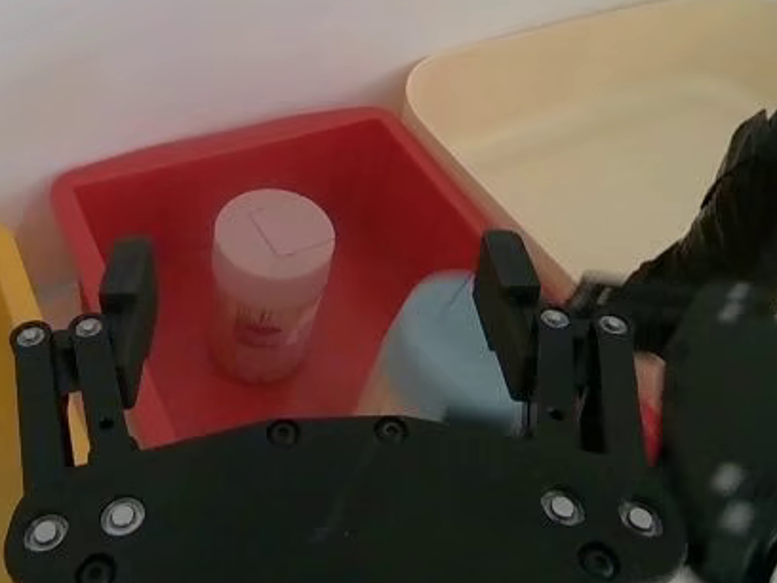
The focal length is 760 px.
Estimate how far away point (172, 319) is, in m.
0.367
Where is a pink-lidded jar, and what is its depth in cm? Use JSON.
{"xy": [273, 239], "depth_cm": 30.7}
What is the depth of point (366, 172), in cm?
40.6
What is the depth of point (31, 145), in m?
0.321
